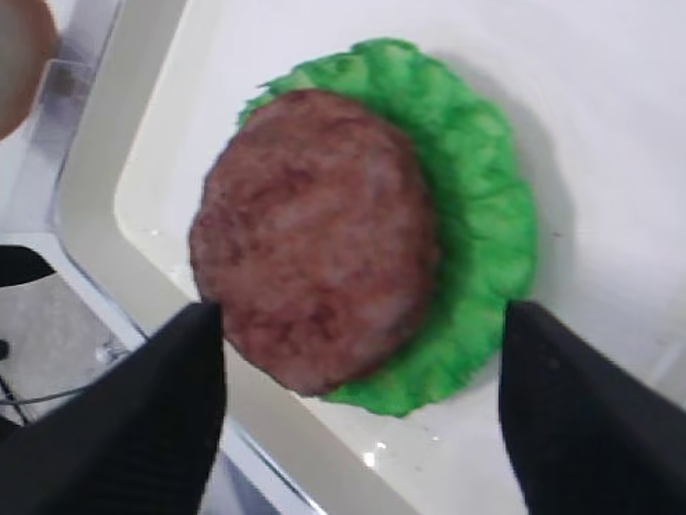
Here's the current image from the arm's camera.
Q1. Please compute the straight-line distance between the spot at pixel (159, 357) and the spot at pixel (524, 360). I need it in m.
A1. 0.05

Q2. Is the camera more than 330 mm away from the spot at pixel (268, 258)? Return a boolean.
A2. False

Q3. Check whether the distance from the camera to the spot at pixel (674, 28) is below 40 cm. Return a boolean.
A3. True

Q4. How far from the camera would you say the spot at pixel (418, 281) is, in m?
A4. 0.18

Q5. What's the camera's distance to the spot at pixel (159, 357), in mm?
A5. 98

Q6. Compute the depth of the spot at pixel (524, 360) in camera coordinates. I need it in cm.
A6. 11

